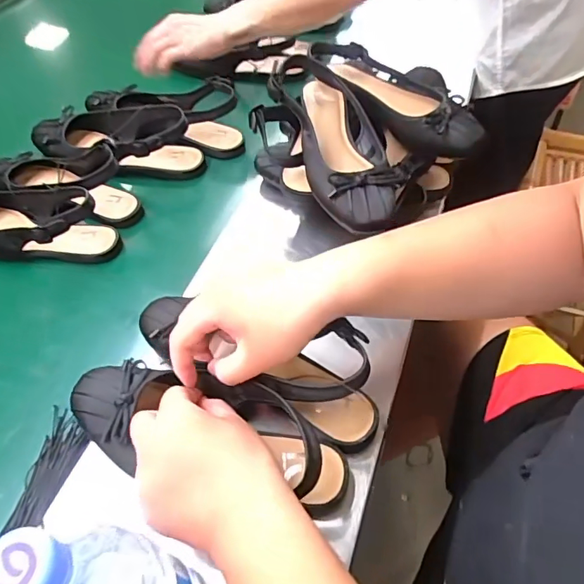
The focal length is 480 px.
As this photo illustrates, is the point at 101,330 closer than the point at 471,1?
Yes

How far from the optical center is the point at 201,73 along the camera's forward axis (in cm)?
88.3

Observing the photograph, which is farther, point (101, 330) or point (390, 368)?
point (101, 330)

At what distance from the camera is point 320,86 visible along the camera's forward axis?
0.575 meters

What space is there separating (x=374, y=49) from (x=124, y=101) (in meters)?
0.615

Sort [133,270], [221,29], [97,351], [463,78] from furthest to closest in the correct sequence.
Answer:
[463,78], [221,29], [133,270], [97,351]

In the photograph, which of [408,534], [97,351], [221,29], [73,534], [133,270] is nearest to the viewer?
[73,534]

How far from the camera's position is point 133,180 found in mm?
706

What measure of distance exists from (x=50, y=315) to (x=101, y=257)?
9.5cm

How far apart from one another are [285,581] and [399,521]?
0.950 meters

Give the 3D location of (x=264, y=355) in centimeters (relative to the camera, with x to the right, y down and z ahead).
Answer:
(-2.2, 4.9, 37.7)

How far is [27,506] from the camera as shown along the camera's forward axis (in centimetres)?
41.4

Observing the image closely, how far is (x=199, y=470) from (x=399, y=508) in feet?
3.111

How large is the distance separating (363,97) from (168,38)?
33.9 cm

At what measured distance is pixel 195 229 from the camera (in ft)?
2.237

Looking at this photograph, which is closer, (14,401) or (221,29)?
(14,401)

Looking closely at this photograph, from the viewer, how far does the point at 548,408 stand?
0.541 m

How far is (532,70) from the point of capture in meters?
0.778

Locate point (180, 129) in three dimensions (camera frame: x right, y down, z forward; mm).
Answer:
(-159, -231, 684)

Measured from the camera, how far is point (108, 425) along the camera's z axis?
401 mm

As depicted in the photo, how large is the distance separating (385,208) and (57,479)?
389mm

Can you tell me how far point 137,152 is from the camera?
0.655 metres

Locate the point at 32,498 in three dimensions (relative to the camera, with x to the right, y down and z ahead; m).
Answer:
(-0.225, 0.180, 0.418)
